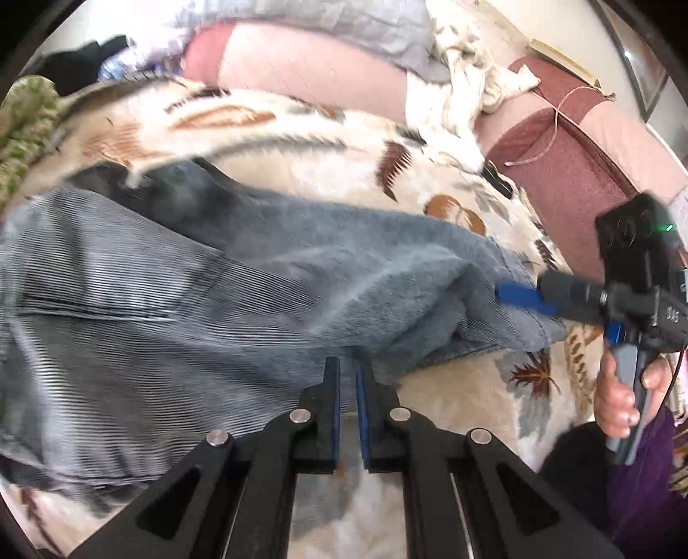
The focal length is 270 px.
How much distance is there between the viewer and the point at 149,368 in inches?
3.79

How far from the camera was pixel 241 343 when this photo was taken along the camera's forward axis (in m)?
0.12

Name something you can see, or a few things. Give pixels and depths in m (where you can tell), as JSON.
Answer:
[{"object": "jeans", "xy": [181, 310]}, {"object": "leaf-print bed", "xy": [452, 403], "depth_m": 0.187}]

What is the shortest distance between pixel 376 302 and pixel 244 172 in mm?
210

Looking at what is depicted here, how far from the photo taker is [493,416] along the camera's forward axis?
193 millimetres

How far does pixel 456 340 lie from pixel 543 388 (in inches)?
6.63

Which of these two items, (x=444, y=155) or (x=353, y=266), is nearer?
(x=353, y=266)

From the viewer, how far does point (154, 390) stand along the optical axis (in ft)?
0.32

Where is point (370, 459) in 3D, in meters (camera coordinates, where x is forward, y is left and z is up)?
(0.065, -0.008, -0.047)

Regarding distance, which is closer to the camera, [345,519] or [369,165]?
[345,519]

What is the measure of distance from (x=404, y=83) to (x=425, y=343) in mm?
599

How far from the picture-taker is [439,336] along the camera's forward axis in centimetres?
18.9

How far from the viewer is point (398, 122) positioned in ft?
1.70

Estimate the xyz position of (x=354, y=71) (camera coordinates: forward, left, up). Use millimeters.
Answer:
(414, -26, 484)

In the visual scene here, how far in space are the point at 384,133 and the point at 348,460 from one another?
0.56 m

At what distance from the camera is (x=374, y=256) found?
0.22 metres

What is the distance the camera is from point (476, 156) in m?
0.51

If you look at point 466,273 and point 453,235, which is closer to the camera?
point 466,273
